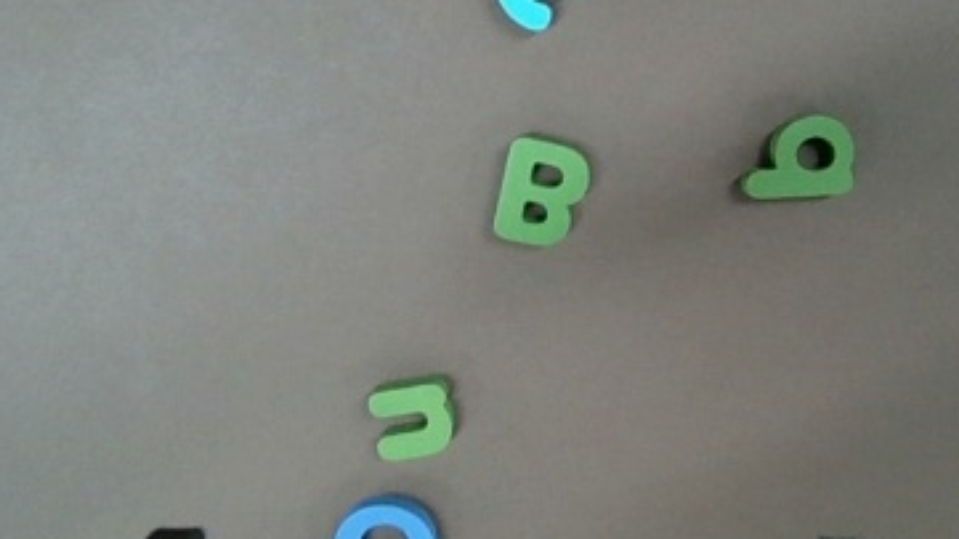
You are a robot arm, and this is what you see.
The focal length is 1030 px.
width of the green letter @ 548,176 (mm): 23
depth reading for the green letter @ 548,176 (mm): 314
